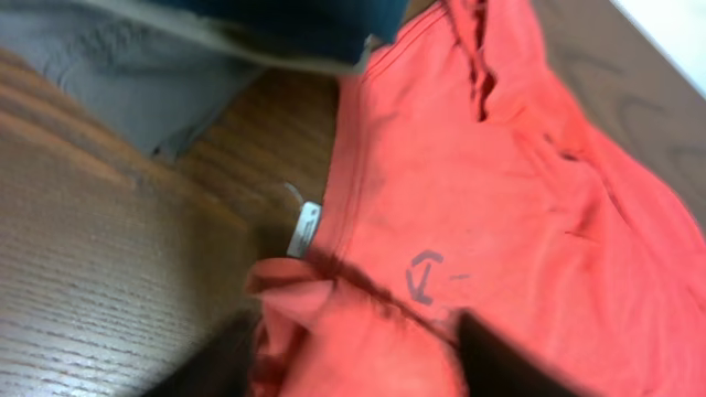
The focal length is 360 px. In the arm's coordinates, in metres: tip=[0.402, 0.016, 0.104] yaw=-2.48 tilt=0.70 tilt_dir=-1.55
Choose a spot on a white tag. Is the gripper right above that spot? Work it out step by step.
White tag: at (310, 215)
Spot straight below the gripper: (260, 277)
Error right in the image ≈ 0.028 m
Error up in the image ≈ 0.034 m
Image right, in the arm's axes = (cos(yaw), sin(yaw)) = (cos(-2.48), sin(-2.48)) = (-0.789, -0.614)
Image up, in the arm's axes = (-sin(yaw), cos(yaw)) = (0.614, -0.789)
Move = error right × image right + error up × image up = 0.028 × (-0.789, -0.614) + 0.034 × (0.614, -0.789) = (-0.001, -0.044) m
New position = tip + move = (0.402, 0.016) + (-0.001, -0.044) = (0.401, -0.028) m
Length of the move = √((-0.001)² + (-0.044)²) = 0.044 m
Lined up (within 0.02 m)? 0.044 ≥ 0.02, so no
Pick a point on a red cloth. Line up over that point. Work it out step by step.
Red cloth: at (499, 216)
Spot straight below the gripper: (260, 277)
Error right in the image ≈ 0.169 m
Error up in the image ≈ 0.037 m
Image right, in the arm's axes = (cos(yaw), sin(yaw)) = (cos(-2.48), sin(-2.48)) = (-0.789, -0.614)
Image up, in the arm's axes = (-sin(yaw), cos(yaw)) = (0.614, -0.789)
Move = error right × image right + error up × image up = 0.169 × (-0.789, -0.614) + 0.037 × (0.614, -0.789) = (-0.111, -0.133) m
New position = tip + move = (0.402, 0.016) + (-0.111, -0.133) = (0.291, -0.117) m
Length of the move = √((-0.111)² + (-0.133)²) = 0.173 m
Lined up already (within 0.02 m)? 0.173 ≥ 0.02, so no
